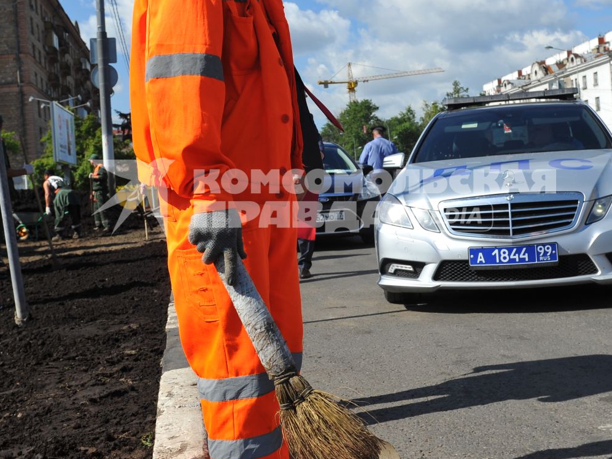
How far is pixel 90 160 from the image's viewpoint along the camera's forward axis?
27.2 metres

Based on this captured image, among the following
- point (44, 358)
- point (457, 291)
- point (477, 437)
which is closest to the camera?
point (477, 437)

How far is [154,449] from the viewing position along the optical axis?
3092 mm

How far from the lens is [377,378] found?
178 inches

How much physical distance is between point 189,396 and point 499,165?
3487 millimetres

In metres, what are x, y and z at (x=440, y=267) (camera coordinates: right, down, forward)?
(0.93, 0.26, 6.01)

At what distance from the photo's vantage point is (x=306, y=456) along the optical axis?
8.64 feet

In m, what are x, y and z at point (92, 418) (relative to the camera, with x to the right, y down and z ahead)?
(-0.94, 0.84, 3.90)

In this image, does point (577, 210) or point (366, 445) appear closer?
point (366, 445)

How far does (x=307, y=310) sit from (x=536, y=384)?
3126mm

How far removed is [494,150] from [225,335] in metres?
5.14

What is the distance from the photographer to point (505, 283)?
585 cm

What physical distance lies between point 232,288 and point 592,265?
161 inches

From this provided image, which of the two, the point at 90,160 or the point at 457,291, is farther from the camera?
the point at 90,160

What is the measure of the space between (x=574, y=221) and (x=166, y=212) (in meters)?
4.06

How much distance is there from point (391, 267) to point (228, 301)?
408 cm

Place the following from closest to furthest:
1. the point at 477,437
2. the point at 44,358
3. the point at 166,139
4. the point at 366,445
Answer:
the point at 166,139
the point at 366,445
the point at 477,437
the point at 44,358

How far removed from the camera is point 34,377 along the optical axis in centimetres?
489

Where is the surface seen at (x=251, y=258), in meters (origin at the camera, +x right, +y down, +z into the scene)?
(-0.15, 0.08, 2.39)

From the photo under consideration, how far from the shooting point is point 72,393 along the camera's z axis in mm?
4422

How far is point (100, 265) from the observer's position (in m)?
11.6

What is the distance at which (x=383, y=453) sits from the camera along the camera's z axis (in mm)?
2778

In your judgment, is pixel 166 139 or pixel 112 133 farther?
pixel 112 133
